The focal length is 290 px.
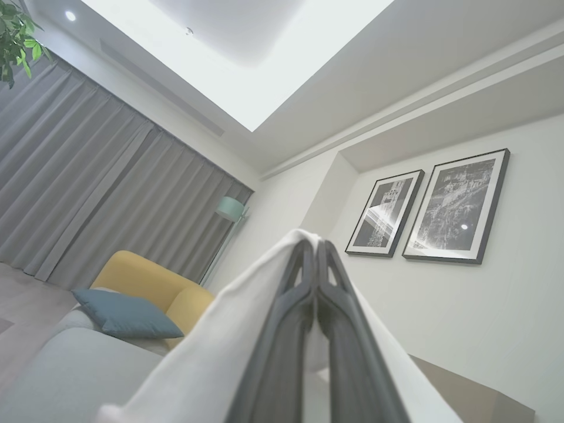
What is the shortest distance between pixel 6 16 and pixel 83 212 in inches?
70.55

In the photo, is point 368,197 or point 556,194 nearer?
point 556,194

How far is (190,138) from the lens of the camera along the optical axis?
12.325 ft

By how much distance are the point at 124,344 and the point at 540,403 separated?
1.63 meters

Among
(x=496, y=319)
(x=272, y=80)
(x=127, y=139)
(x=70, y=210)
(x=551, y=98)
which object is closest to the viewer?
(x=496, y=319)

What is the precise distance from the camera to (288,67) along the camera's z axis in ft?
7.66

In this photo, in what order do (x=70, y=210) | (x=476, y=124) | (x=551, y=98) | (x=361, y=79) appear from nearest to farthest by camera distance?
(x=551, y=98), (x=476, y=124), (x=361, y=79), (x=70, y=210)

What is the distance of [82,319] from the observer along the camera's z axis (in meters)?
1.49

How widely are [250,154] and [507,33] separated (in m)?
2.89

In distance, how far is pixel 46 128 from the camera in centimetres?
322.3

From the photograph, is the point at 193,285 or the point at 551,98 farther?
the point at 193,285

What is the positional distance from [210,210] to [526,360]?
11.452 feet

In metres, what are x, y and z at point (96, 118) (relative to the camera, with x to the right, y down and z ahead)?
(-2.055, -1.033, 3.399)

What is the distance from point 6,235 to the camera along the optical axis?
9.644 ft

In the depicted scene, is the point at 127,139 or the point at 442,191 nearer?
the point at 442,191

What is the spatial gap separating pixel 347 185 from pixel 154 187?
2373mm

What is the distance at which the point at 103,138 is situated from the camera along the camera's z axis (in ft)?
11.18

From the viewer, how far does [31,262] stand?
297.5 centimetres

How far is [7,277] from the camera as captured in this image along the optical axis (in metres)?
2.59

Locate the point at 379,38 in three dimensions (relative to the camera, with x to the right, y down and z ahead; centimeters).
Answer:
(57.2, -101.5, 165.3)

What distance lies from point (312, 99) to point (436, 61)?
3.304ft

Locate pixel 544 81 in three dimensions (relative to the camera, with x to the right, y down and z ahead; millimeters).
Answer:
(1142, -573, 1125)

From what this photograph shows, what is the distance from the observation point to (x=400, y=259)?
58.83 inches
